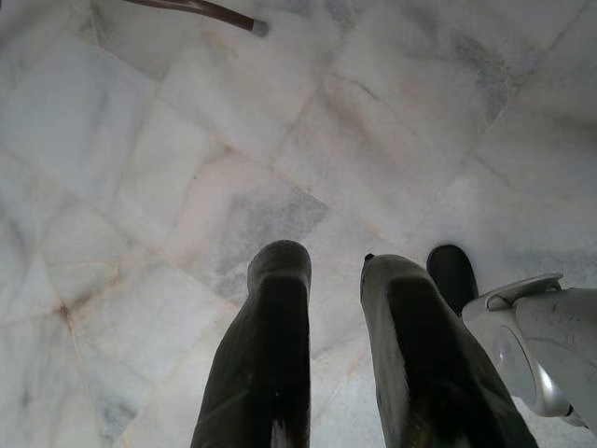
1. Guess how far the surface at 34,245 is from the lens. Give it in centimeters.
82.4 centimeters
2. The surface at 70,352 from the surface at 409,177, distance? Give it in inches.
30.6 inches
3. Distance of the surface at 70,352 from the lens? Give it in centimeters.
80.2 centimeters
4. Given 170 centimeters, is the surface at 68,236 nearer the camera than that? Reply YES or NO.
YES
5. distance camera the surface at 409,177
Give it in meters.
0.638 meters
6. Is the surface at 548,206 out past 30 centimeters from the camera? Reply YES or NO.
YES
